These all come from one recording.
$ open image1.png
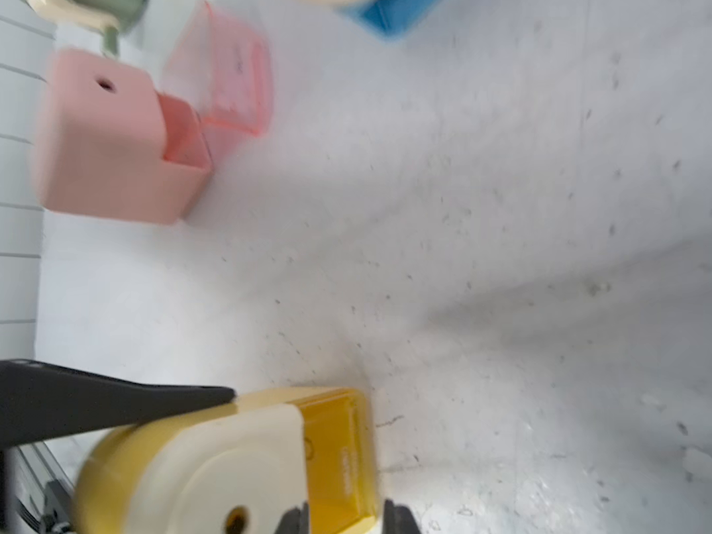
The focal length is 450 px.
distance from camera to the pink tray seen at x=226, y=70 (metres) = 0.208
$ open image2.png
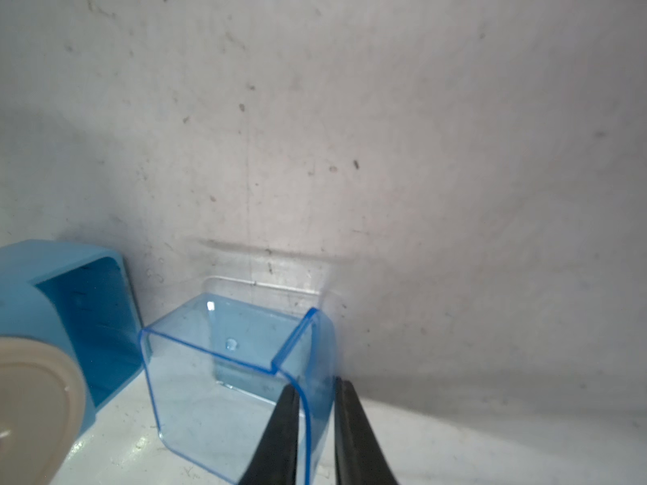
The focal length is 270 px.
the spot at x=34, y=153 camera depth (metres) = 0.103
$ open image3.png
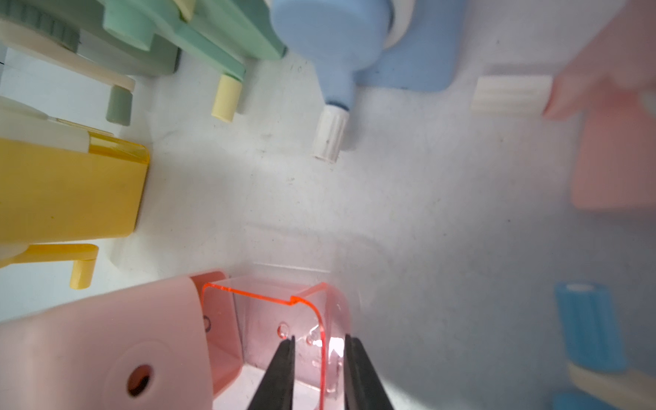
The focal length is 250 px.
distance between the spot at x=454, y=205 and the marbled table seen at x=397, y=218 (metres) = 0.022
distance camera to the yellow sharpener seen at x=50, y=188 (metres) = 0.123
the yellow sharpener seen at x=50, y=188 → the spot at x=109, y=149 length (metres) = 0.033
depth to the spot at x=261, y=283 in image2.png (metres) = 0.096
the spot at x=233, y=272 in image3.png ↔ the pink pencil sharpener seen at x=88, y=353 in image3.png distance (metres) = 0.070
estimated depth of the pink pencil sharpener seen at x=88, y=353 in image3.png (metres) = 0.066
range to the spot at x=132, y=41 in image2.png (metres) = 0.079
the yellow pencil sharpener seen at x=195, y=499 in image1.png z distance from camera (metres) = 0.112
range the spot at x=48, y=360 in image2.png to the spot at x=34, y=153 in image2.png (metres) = 0.077
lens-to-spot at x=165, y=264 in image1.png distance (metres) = 0.296
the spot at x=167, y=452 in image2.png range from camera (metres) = 0.150
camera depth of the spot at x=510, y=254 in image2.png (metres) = 0.072
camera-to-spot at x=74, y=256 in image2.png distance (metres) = 0.092
